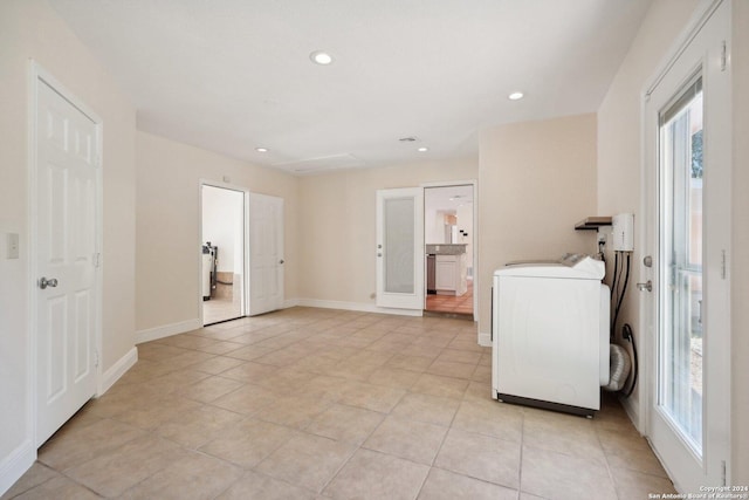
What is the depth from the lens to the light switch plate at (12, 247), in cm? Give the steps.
Edge pixels: (13, 232), (12, 259)
True size across the view ≈ 12.9 cm
Size in the image = √((13 - 12)² + (259 - 232)²) = 27 px
Focal length ≈ 330 px
Distance = focal length × true size / size in the image = 330 × 12.9 / 27 = 157.7 cm
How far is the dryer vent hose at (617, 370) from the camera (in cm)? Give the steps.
Edge pixels: (621, 345), (615, 392)
True size across the view ≈ 31.0 cm
Size in the image = √((621 - 615)² + (392 - 345)²) = 47 px
Distance = focal length × true size / size in the image = 330 × 31.0 / 47 = 217.7 cm
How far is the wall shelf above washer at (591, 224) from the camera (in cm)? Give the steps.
Edge pixels: (574, 224), (612, 224)
True size across the view ≈ 29.7 cm
Size in the image = 612 - 574 = 38 px
Distance = focal length × true size / size in the image = 330 × 29.7 / 38 = 257.9 cm
